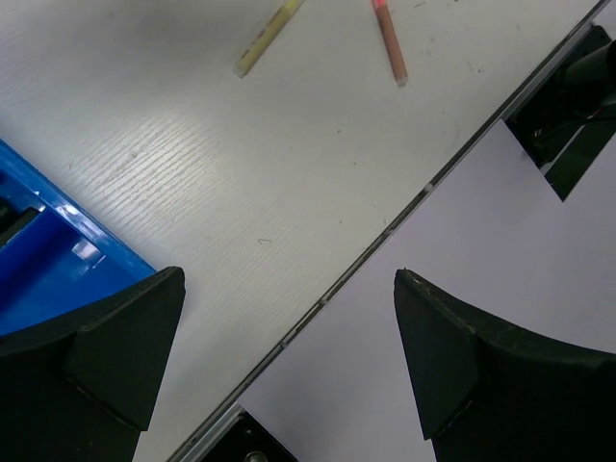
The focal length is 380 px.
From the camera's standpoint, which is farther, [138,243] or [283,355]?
[283,355]

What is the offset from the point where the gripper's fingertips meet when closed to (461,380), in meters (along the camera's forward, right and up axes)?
(-0.063, 0.042, -0.017)

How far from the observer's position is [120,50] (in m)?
0.318

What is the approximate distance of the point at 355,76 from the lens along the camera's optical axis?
0.378 meters

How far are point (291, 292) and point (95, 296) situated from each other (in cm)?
16.0

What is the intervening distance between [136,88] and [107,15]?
65mm

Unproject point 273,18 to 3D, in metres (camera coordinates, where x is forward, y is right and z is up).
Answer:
(0.354, -0.025, 0.204)

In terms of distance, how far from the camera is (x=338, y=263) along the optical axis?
358mm

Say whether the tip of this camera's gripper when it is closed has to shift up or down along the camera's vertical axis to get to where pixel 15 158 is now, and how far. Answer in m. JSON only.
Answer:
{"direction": "up", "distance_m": 0.061}

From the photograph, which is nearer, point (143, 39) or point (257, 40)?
point (143, 39)

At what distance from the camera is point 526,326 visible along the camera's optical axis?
41.2cm

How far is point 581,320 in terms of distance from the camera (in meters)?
0.435

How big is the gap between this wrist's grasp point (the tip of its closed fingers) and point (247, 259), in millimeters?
190

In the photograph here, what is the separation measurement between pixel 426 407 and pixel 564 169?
0.455 m

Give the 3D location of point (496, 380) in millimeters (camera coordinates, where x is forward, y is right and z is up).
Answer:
(71, 37, -28)

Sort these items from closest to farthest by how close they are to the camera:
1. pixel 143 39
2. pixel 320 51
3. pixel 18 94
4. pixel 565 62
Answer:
pixel 18 94, pixel 143 39, pixel 320 51, pixel 565 62

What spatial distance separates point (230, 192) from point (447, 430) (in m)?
0.274

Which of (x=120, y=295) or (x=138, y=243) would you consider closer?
(x=120, y=295)

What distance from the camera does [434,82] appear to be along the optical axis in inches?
15.90

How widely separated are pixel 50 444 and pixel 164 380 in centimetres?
25.4

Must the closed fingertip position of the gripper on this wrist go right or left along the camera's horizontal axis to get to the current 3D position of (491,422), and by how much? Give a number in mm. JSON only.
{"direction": "right", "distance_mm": 42}

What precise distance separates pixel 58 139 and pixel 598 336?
597 millimetres

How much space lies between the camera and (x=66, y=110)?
0.996ft

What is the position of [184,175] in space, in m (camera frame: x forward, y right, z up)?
(0.325, -0.100, 0.051)

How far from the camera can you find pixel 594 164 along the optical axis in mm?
462

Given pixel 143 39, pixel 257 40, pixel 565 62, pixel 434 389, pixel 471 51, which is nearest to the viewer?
pixel 434 389

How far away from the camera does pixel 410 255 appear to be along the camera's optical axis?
378mm
